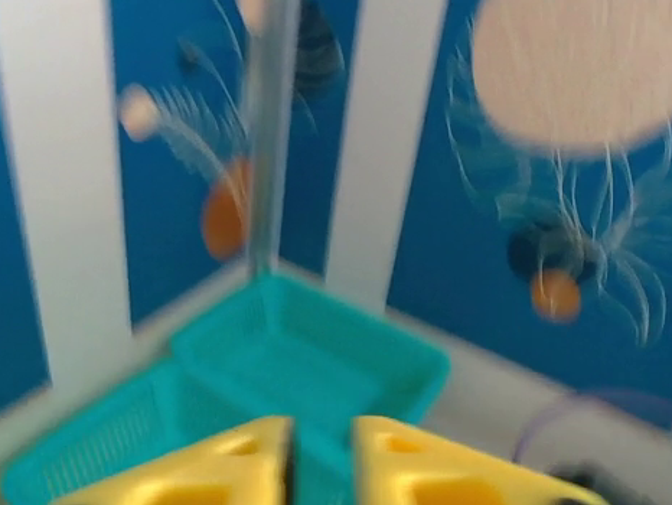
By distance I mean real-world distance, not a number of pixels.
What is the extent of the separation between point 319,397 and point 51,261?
0.45m

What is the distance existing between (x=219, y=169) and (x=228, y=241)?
13.7 cm

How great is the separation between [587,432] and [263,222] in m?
0.57

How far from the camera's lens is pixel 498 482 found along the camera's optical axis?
0.07 m

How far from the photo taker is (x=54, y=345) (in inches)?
26.04

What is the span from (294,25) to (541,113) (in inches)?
13.99

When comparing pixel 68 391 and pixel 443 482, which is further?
pixel 68 391

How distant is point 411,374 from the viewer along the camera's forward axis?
88.0 centimetres

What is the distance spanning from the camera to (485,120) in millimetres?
704

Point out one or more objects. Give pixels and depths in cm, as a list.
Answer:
- teal basket [328, 365]: 94.7 cm

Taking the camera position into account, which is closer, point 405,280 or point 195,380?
point 195,380

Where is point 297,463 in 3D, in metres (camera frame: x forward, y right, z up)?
(0.688, -0.047, -0.254)

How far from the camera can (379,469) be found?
7.3cm

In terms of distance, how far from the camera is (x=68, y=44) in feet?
1.75

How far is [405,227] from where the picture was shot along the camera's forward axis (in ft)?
2.70

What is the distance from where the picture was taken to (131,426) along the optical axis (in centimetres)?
73.4

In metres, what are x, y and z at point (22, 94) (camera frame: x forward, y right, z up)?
(0.513, -0.295, 0.148)

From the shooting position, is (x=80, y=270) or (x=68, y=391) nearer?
(x=80, y=270)
